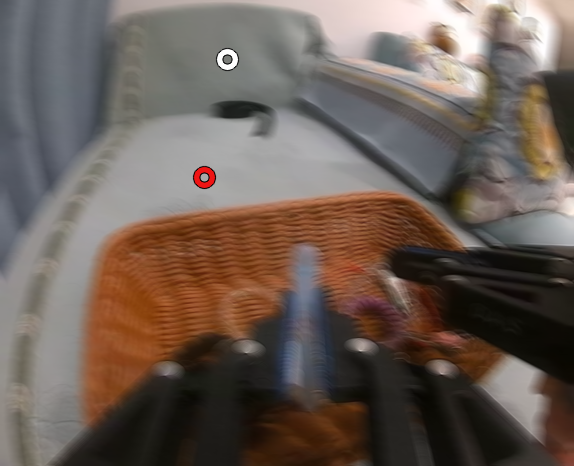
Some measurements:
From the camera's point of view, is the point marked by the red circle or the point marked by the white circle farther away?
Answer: the point marked by the white circle
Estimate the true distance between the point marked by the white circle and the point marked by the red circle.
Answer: 65.5 centimetres
